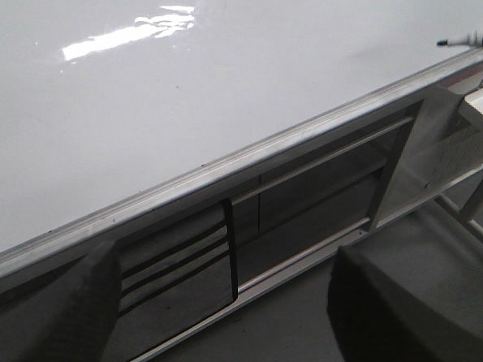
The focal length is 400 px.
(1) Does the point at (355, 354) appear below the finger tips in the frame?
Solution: Yes.
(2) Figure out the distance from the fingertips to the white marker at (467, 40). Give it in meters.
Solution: The white marker at (467, 40) is 0.289 m away.
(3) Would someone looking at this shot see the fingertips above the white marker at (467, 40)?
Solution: No.
